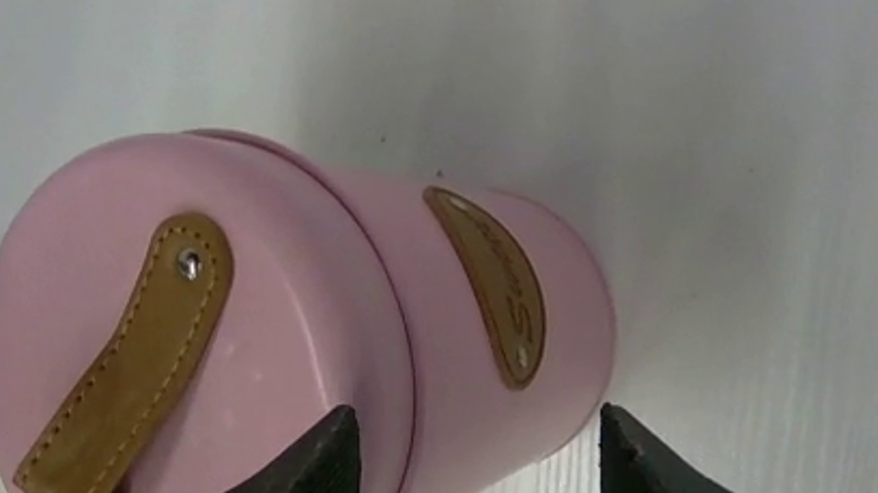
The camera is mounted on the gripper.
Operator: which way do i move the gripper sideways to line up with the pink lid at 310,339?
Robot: Left
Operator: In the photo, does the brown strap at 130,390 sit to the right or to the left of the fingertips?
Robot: Left
